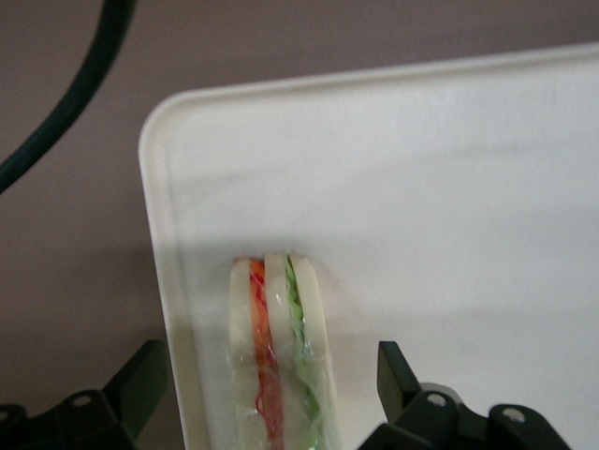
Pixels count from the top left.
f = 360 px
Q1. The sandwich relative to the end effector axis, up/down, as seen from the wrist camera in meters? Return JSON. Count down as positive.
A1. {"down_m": 0.016}

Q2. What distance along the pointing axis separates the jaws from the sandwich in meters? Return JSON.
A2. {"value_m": 0.016}

